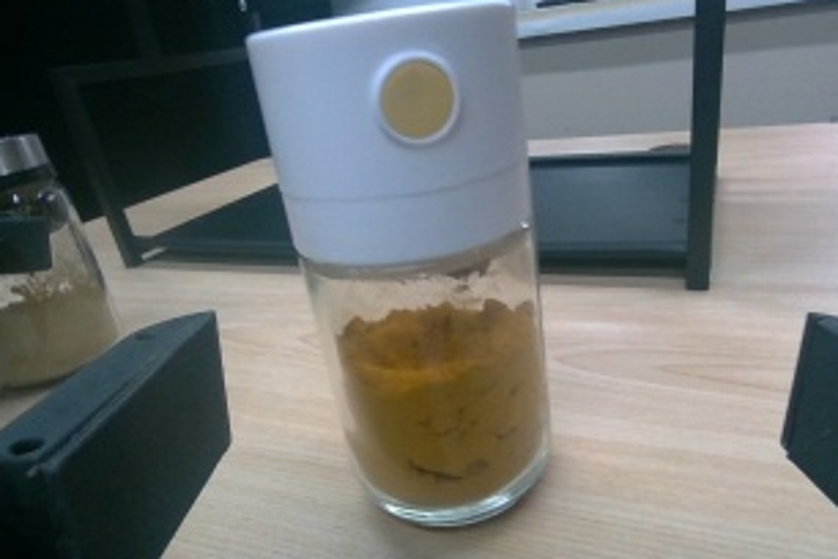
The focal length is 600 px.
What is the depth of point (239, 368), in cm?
27.5
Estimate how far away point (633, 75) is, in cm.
156.6
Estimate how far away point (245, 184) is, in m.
0.705
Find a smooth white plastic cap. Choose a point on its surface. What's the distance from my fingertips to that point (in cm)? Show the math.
Where the fingertips would meet: at (498, 339), depth ≈ 11.2 cm
Smooth white plastic cap: at (390, 86), depth ≈ 11.3 cm
Ahead = object depth − fingertip depth = 11.3 − 11.2 = 0.1 cm
Right of the fingertips ≈ -2.0 cm
Down from the fingertips ≈ -4.8 cm
Total distance = √(ahead² + right² + down²) = √(0.1² + (-2.0)² + (-4.8)²) = 5.2 cm
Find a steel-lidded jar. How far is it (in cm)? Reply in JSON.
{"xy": [42, 316], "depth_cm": 28.1}
